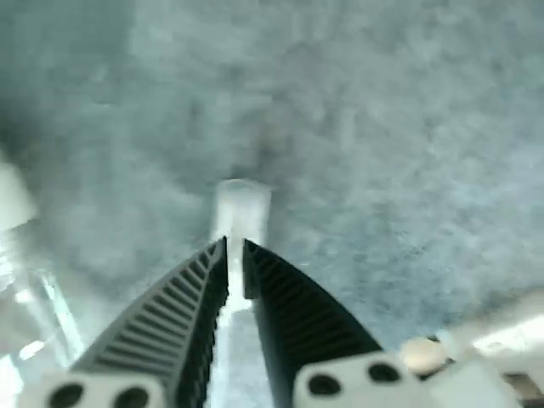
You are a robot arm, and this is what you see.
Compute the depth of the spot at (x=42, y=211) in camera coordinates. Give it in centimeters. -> The camera is 12.9 cm from the spot at (x=42, y=211).
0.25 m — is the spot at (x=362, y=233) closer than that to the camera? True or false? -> True
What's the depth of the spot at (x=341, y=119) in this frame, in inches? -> 4.8 in, roughly.
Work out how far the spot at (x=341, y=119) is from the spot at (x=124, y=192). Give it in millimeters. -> ~75 mm
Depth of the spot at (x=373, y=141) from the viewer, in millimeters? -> It's about 127 mm away.
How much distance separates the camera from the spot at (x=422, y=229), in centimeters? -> The spot at (x=422, y=229) sits about 14.8 cm away.
